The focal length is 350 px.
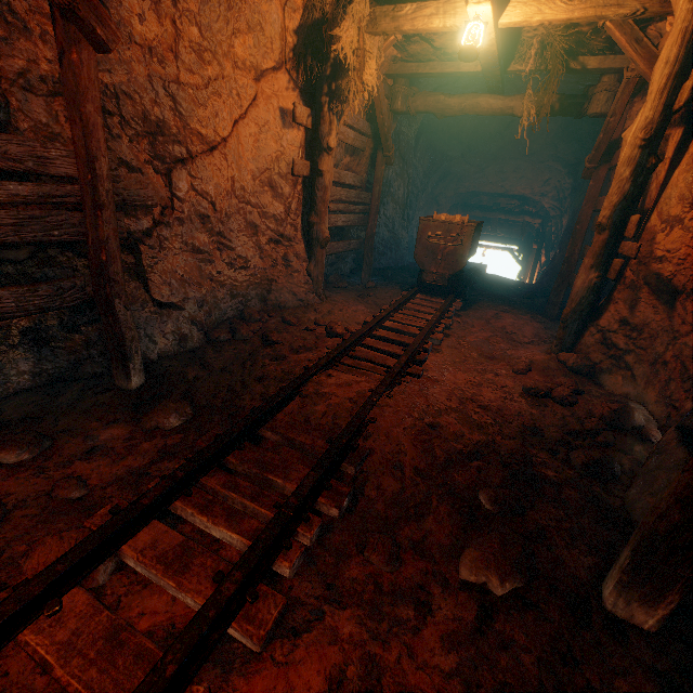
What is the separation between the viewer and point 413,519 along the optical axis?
237 cm

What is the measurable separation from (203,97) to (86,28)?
1.72m

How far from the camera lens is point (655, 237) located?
12.6ft

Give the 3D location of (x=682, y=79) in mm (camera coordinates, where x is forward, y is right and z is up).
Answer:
(3572, 3466, 2752)

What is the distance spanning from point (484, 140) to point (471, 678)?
13128 mm

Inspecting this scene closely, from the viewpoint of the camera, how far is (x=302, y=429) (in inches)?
109

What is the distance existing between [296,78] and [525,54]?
3.77 metres

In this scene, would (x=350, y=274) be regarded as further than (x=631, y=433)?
Yes

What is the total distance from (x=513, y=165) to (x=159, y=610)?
48.1ft

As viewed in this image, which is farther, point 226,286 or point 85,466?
point 226,286

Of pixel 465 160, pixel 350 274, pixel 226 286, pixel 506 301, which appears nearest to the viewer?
pixel 226 286

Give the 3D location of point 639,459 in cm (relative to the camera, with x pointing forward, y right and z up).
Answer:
(313, 264, -102)

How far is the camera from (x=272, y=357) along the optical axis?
4.09 metres

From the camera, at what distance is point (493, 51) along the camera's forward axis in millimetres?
4977

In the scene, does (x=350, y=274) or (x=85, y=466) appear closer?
(x=85, y=466)

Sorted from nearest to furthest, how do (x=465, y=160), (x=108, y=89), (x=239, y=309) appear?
(x=108, y=89) → (x=239, y=309) → (x=465, y=160)

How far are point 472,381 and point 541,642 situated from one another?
2683 millimetres

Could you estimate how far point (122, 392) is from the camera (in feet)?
11.0

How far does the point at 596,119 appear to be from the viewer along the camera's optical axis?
9562 millimetres

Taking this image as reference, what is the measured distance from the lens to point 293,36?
480cm

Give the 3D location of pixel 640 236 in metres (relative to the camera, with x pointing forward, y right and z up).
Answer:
(4.14, 3.51, 1.31)

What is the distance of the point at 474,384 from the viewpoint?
4082 millimetres

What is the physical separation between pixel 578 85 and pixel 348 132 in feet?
17.0
